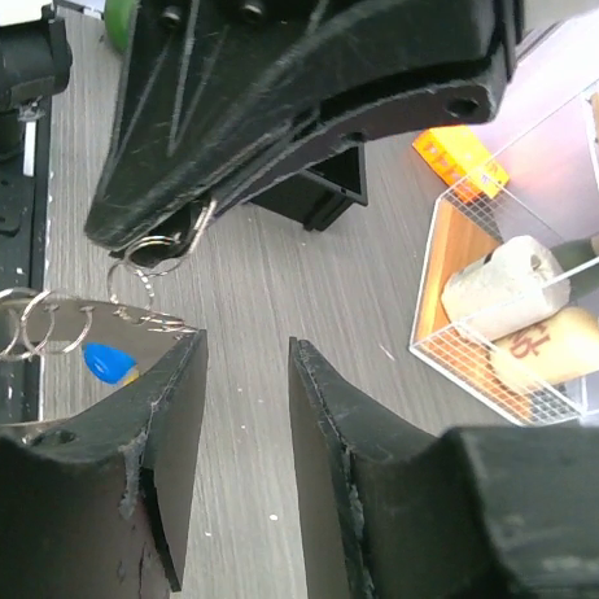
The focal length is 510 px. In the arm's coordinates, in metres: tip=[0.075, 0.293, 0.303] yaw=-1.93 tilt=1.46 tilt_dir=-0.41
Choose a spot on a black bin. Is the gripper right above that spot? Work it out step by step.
Black bin: pixel (314, 196)
Going straight down, the gripper lands at: (75, 505)
Offset right in the picture ~ 0.189 m
Offset up in the picture ~ 0.331 m
Picture right, in the arm's axes = (cos(yaw), sin(yaw)) = (cos(-1.93), sin(-1.93)) = (-0.352, -0.936)
Picture up, in the arm's axes = (-sin(yaw), cos(yaw)) = (0.936, -0.352)
Move = offset right * picture right + offset up * picture up = 0.189 * (-0.352, -0.936) + 0.331 * (0.936, -0.352) = (0.243, -0.293) m
Target = tip + move = (0.075, 0.293) + (0.243, -0.293) = (0.318, 0.000) m
Distance to move = sqrt(0.243**2 + (-0.293)**2) = 0.381 m
Lined up (within 0.02 m)? 0.381 >= 0.02, so no
